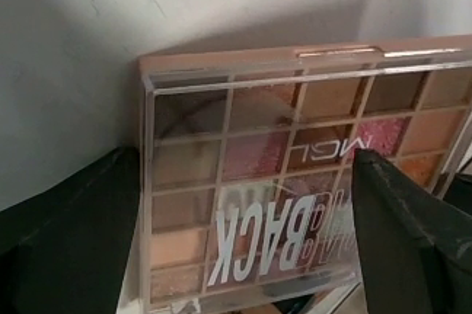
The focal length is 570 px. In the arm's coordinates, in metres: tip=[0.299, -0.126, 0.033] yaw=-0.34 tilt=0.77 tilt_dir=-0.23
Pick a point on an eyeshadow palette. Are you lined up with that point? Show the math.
Eyeshadow palette: at (252, 133)
Going straight down, the gripper lands at: (235, 152)
Error right in the image ~ 0.005 m
Error up in the image ~ 0.004 m
Image right, in the arm's axes = (cos(yaw), sin(yaw)) = (cos(-0.34), sin(-0.34)) = (0.943, -0.333)
Image up, in the arm's axes = (-sin(yaw), cos(yaw)) = (0.333, 0.943)
Move = error right * image right + error up * image up = 0.005 * (0.943, -0.333) + 0.004 * (0.333, 0.943) = (0.006, 0.002) m
Target = tip + move = (0.299, -0.126) + (0.006, 0.002) = (0.305, -0.124) m
Distance to move = sqrt(0.006**2 + 0.002**2) = 0.006 m
Lined up (within 0.02 m)? 0.006 < 0.02, so yes
